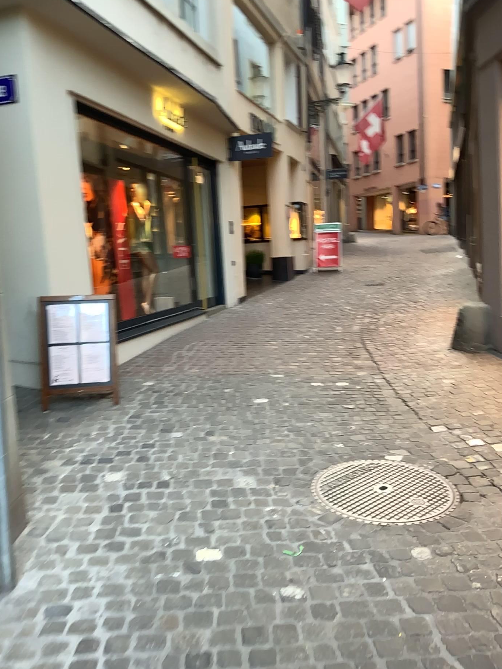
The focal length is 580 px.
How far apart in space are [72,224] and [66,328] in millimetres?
1048

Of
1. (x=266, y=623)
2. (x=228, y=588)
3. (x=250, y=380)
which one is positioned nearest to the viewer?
(x=266, y=623)

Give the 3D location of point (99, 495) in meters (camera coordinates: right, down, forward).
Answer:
(-0.77, 0.82, 2.98)

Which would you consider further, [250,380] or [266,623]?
[250,380]

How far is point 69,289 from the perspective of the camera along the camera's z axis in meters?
4.95

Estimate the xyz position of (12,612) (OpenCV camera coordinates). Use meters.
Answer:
(-0.87, 1.01, 2.13)

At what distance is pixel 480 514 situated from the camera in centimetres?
269

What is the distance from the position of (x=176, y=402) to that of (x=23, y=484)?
59.4 inches

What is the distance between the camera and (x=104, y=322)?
450 cm

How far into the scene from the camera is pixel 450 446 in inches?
138

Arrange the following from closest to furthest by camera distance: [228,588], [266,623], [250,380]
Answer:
1. [266,623]
2. [228,588]
3. [250,380]

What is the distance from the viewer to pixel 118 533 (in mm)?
2613

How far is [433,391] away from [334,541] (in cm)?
233

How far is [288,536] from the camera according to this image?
2576 mm

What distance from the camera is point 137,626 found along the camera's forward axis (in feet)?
6.63

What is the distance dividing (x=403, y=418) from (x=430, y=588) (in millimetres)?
1915

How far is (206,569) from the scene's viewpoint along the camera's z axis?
2.34 meters

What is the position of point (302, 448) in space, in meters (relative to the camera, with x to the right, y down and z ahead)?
(0.31, 0.69, 3.53)

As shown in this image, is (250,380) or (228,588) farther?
(250,380)

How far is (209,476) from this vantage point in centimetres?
318

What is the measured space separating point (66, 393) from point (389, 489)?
8.56ft

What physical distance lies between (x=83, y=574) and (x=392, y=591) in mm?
1195

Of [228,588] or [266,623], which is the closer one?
[266,623]
